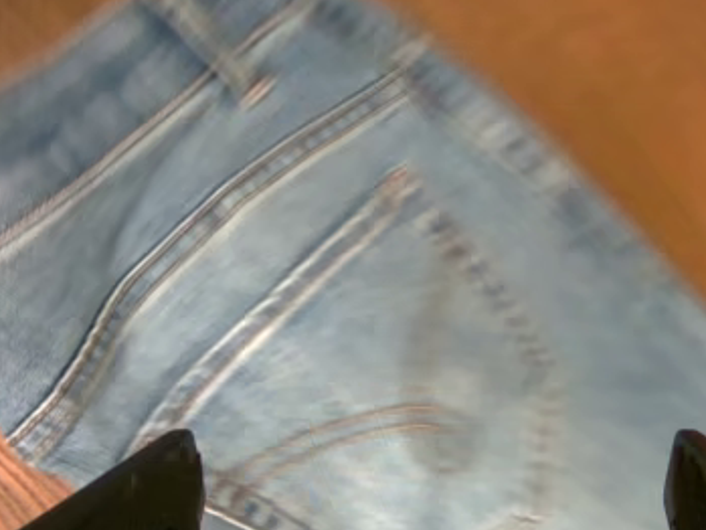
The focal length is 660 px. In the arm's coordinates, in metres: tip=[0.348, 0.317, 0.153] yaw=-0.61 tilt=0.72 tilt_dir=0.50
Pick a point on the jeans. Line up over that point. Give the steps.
Jeans: at (239, 235)
Going straight down, the gripper lands at: (278, 387)
Offset right in the picture ≈ -0.018 m
Offset up in the picture ≈ 0.057 m
Picture right, in the arm's axes = (cos(yaw), sin(yaw)) = (cos(-0.61), sin(-0.61)) = (0.820, -0.573)
Picture up, in the arm's axes = (-sin(yaw), cos(yaw)) = (0.573, 0.820)
Move = offset right * picture right + offset up * picture up = -0.018 * (0.820, -0.573) + 0.057 * (0.573, 0.820) = (0.018, 0.057) m
New position = tip + move = (0.348, 0.317) + (0.018, 0.057) = (0.366, 0.374) m
Length of the move = sqrt(0.018^2 + 0.057^2) = 0.060 m
Lined up already (within 0.02 m)? 0.060 >= 0.02, so no
